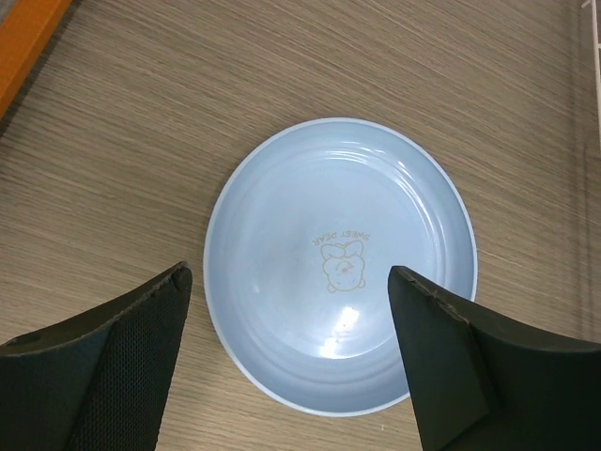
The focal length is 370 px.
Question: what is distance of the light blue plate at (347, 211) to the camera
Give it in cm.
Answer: Its depth is about 27.5 cm.

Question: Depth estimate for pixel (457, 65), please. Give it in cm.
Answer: I'd say 32.1 cm.

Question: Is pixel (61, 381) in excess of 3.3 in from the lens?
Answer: nope

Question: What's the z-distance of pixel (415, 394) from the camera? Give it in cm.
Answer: It's 11.9 cm away.

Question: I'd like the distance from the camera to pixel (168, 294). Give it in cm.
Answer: Roughly 12.2 cm.

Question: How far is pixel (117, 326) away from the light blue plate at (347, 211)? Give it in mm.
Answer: They're about 207 mm apart.

